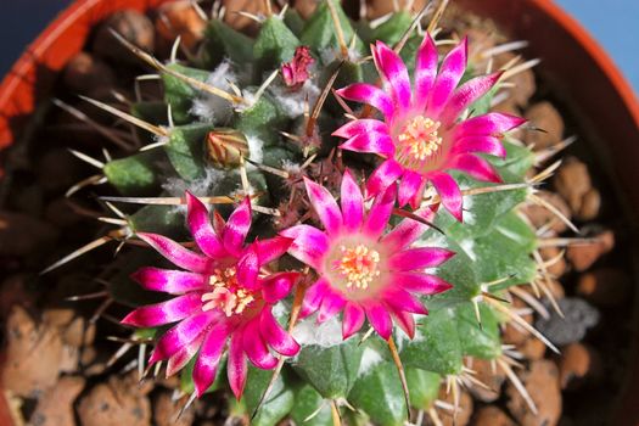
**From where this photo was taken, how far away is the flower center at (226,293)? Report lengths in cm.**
About 13.3 centimeters

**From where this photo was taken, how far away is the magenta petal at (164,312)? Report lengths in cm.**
About 13.4 centimeters

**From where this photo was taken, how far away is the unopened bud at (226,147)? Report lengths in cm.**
About 14.3 centimeters

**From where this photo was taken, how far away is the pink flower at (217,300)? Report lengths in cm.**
About 13.4 centimeters

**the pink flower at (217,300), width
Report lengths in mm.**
About 25 millimeters

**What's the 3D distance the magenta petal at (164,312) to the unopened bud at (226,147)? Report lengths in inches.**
About 0.9 inches

